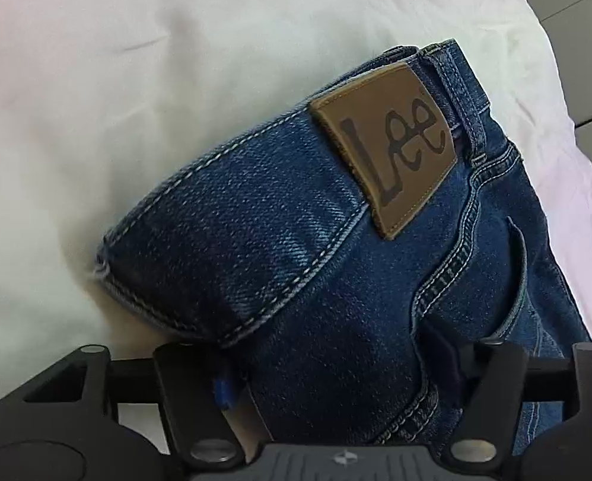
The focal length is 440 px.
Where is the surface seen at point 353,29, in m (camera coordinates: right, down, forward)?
(0.026, -0.101, 0.195)

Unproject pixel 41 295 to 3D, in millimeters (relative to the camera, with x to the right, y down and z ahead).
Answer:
(-62, 14, 95)

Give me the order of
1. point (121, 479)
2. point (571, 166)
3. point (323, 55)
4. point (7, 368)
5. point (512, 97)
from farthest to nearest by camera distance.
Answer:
point (571, 166) > point (512, 97) > point (323, 55) > point (7, 368) > point (121, 479)

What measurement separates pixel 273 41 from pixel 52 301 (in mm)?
122

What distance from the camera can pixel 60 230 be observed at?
102 mm

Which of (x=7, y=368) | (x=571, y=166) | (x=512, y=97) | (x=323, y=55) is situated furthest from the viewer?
(x=571, y=166)

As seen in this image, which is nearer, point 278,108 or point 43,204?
point 43,204

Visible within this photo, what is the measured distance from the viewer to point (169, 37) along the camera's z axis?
13.1 centimetres

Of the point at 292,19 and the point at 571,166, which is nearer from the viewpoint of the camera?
the point at 292,19

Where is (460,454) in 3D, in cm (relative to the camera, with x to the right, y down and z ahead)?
(2.4, 3.3, 5.9)

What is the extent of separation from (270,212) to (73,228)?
0.169ft

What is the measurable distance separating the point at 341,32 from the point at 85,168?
13.4 centimetres

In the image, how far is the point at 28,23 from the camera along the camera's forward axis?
10.1cm

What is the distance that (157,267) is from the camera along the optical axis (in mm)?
98

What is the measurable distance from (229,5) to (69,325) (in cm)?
12.3

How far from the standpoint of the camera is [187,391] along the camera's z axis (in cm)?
8.2

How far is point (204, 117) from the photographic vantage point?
0.445 feet

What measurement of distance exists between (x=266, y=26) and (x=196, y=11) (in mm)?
31

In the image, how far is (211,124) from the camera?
13.7 centimetres

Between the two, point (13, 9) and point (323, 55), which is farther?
point (323, 55)

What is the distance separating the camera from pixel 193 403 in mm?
78

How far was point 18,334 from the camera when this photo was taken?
8.9 centimetres

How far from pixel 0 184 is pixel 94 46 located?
0.050 meters
